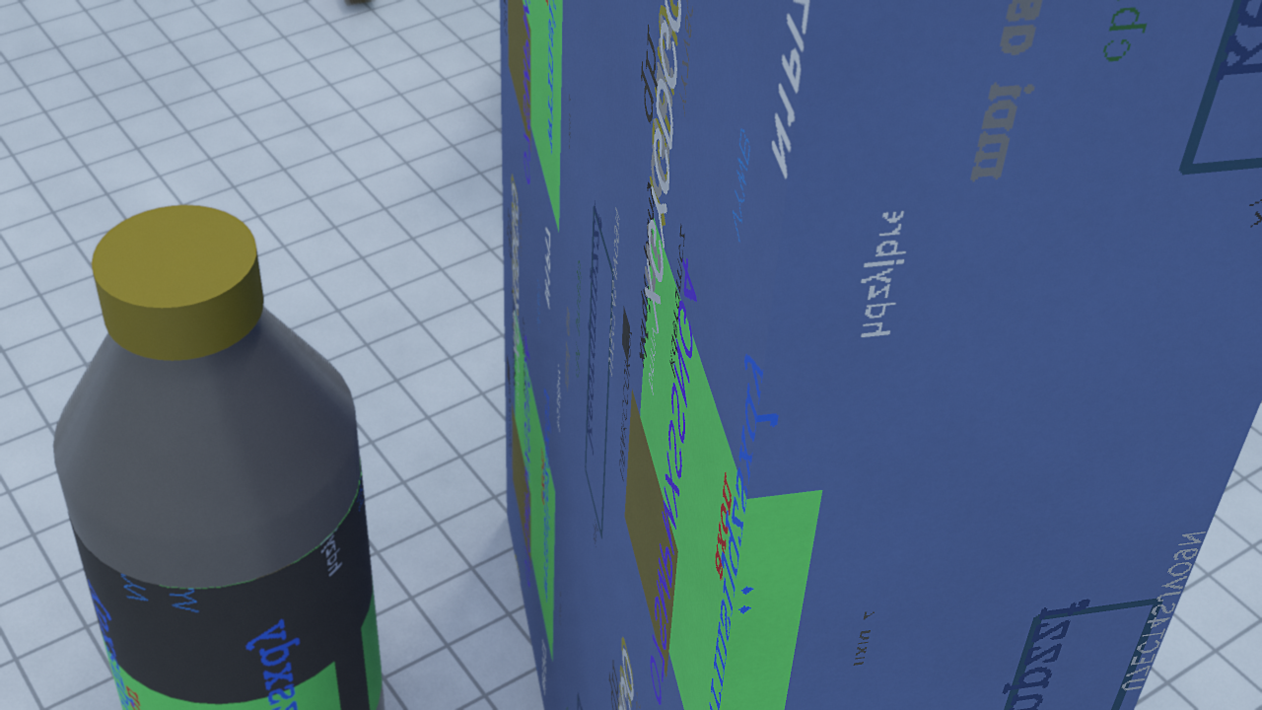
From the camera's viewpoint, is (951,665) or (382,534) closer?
(951,665)

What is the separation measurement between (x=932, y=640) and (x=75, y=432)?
0.193 m

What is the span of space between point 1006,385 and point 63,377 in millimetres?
386

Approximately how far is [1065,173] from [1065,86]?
0.010 metres

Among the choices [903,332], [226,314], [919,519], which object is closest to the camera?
[903,332]

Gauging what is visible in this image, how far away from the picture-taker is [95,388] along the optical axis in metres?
0.327

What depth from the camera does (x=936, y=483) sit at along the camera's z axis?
18.5cm

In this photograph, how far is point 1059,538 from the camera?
19.7 centimetres

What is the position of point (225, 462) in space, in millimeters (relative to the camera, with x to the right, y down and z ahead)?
(-77, 21, 322)

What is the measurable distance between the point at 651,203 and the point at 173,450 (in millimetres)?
142

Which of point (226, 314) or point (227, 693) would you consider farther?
point (227, 693)

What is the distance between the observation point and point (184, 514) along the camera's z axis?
323 mm

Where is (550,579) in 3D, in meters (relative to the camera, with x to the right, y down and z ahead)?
(-0.018, 0.050, 0.377)

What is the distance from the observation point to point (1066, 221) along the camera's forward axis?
0.162m

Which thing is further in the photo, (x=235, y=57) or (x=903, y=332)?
(x=235, y=57)

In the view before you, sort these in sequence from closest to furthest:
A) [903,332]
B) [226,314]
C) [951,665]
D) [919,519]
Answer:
[903,332], [919,519], [951,665], [226,314]

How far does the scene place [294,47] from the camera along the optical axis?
2.082 feet

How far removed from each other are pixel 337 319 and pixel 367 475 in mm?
67

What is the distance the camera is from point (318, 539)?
343mm

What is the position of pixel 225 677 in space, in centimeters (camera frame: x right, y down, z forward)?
(-8.5, 6.7, 35.5)

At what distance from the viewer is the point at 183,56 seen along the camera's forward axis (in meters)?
0.627

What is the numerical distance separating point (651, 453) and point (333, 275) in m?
0.323

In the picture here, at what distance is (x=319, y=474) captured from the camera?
335 millimetres
